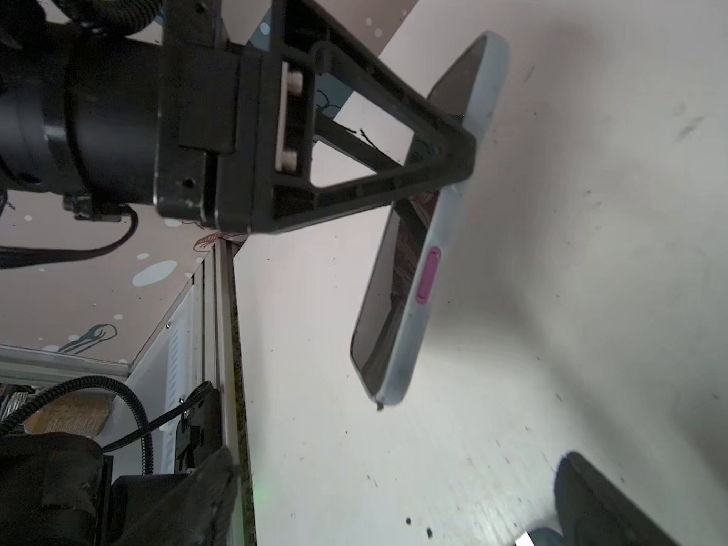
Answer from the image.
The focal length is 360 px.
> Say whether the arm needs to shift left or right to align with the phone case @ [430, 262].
right
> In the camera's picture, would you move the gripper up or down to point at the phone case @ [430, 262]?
up
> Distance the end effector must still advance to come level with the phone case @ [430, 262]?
~0.059 m
